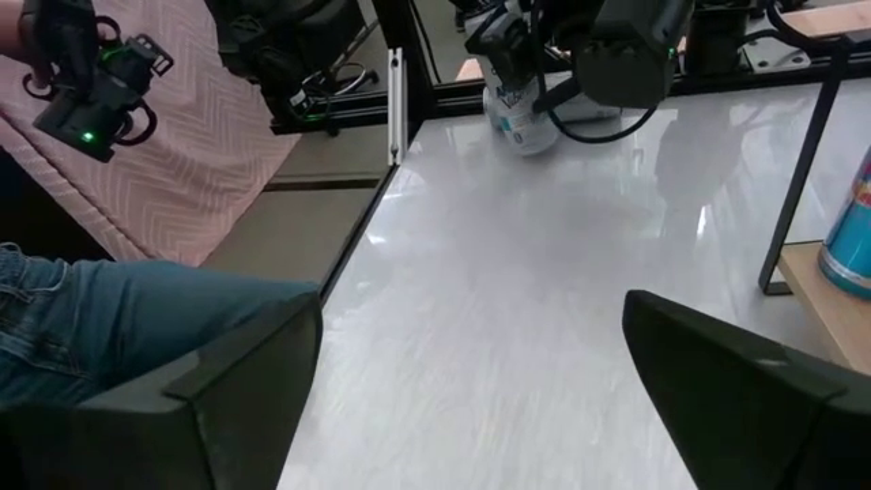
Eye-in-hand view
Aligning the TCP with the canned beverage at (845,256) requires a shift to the right.
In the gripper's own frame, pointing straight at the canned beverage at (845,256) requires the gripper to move down.
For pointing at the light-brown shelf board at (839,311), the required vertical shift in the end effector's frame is down.
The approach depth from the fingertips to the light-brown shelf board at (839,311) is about 0.125 m.
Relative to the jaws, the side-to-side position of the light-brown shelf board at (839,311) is 0.221 m to the right.
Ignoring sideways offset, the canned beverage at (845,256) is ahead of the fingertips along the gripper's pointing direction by 0.133 m.
